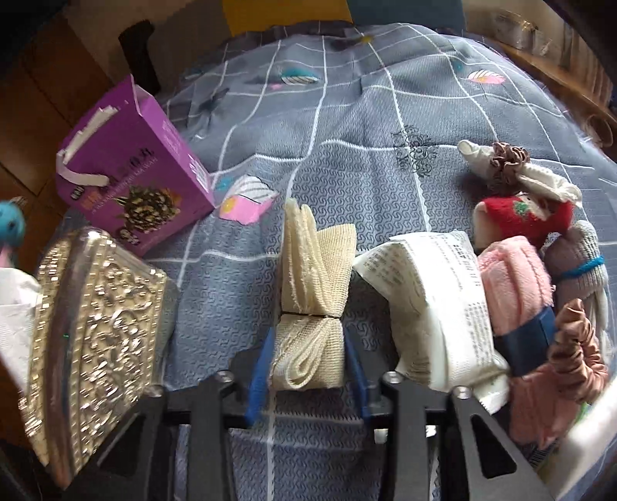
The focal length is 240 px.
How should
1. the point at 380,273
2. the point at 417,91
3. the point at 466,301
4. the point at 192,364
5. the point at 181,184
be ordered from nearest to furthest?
the point at 466,301 < the point at 380,273 < the point at 192,364 < the point at 181,184 < the point at 417,91

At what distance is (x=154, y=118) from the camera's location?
0.121m

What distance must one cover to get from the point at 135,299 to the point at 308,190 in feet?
0.490

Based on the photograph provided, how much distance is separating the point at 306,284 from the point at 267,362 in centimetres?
4.3

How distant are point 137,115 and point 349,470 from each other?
0.840 ft

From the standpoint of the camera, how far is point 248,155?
0.218 meters

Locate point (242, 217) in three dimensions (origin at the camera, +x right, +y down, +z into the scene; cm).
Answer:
(-5.2, -4.2, 18.4)

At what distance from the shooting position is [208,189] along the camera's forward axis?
205 millimetres

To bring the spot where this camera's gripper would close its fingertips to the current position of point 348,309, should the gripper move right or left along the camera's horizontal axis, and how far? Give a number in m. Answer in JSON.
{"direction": "right", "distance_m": 0.024}

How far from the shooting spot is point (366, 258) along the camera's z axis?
0.130m

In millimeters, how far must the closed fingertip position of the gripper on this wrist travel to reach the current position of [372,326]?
38

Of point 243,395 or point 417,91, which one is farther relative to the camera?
point 417,91

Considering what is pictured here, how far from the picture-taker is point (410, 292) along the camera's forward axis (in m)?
0.103

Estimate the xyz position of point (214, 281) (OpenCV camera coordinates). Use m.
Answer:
(-0.069, 0.009, 0.168)

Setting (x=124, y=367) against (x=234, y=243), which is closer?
(x=124, y=367)

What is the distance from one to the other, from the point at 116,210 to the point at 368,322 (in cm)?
21.4

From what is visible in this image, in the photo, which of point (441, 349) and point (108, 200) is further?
point (108, 200)

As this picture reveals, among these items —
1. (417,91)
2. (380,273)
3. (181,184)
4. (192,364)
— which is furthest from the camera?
(417,91)

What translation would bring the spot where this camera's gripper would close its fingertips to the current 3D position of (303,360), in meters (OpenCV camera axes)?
(-0.003, 0.004, -0.030)

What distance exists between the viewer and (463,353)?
81 mm

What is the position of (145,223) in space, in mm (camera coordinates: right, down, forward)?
(-146, -41, 176)

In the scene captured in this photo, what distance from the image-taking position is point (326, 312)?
11.5 cm

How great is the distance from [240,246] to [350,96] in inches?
9.69

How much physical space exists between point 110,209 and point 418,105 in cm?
33.1

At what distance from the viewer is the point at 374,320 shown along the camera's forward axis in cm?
13.3

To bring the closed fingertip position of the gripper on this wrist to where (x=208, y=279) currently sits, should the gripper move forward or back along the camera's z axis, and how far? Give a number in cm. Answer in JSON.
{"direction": "forward", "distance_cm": 4.0}

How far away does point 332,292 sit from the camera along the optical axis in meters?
0.121
